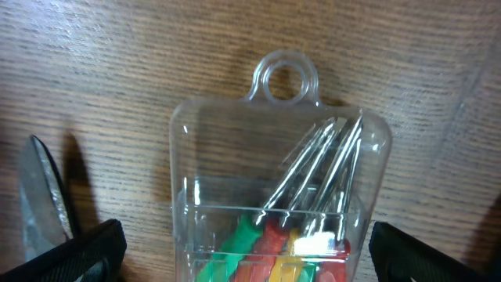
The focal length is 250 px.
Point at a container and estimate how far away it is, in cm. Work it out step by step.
Location: (253, 238)
Edges: (171, 166), (384, 166)
Apparent size = 384 − 171 = 213 px
True size ≈ 8.9 cm
Depth = focal length × true size / apparent size = 250 × 8.9 / 213 = 10.4 cm
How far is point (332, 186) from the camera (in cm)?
10.2
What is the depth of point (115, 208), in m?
0.11
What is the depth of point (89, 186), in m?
0.11
